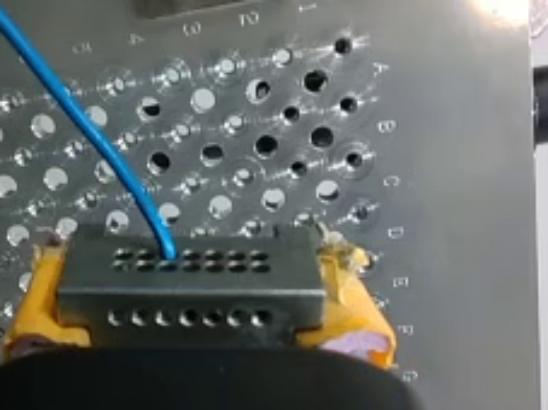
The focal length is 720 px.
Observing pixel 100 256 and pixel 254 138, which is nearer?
pixel 100 256

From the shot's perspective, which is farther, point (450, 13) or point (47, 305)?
point (450, 13)

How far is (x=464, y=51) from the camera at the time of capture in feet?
0.92

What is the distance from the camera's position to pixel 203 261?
12.1 cm

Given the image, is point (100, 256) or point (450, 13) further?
point (450, 13)

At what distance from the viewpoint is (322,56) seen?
0.910 ft

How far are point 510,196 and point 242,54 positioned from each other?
11.8 cm

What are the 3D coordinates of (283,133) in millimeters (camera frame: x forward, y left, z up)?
(281, -4, 27)

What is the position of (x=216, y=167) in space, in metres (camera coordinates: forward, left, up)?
(0.280, 0.022, 0.014)

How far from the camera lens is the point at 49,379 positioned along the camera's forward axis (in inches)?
3.20

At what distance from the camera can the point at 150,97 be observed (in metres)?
0.27

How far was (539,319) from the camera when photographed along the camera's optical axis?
31.2 centimetres

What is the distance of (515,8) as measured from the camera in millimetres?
277

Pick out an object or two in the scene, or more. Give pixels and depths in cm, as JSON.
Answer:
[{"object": "connector", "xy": [187, 288], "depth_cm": 11.4}, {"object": "perforated table", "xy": [452, 174], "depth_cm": 29.4}]

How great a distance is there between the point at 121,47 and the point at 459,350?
0.610 ft

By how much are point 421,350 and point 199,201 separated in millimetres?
116

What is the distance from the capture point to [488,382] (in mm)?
319

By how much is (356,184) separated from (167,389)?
217mm
